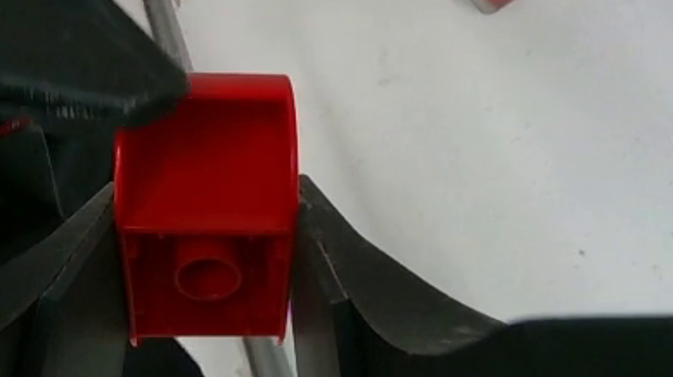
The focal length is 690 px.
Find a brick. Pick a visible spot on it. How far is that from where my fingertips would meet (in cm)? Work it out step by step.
Where the fingertips would meet: pixel (212, 192), depth ≈ 14.9 cm
Brick: pixel (203, 199), depth ≈ 12.0 cm
Forward = object depth - fingertip depth = 12.0 - 14.9 = -2.9 cm
Right of the fingertips ≈ -0.1 cm
Down from the fingertips ≈ -0.2 cm
Total distance = √(forward² + right² + down²) = √((-2.9)² + (-0.1)² + (-0.2)²) = 2.9 cm
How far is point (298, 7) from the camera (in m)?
0.605
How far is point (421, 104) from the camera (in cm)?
49.6
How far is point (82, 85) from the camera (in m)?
0.111
